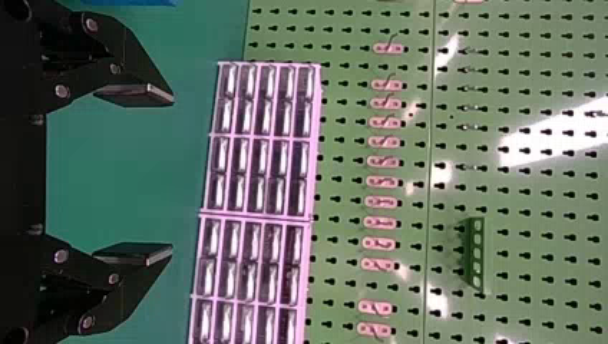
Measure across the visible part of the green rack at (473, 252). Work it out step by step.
Real size ≈ 15.2 cm
Opposite edges: (473, 218), (473, 287)
Apparent size = 287 - 218 = 69 px
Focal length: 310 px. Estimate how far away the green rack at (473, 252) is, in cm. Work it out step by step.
Depth = focal length × real size / apparent size = 310 × 15.2 / 69 = 68.3 cm
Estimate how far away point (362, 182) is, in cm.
76.3
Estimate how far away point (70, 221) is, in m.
0.320
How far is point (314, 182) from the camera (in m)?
0.750
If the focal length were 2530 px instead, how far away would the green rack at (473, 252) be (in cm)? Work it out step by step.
Depth = focal length × real size / apparent size = 2530 × 15.2 / 69 = 557.3 cm
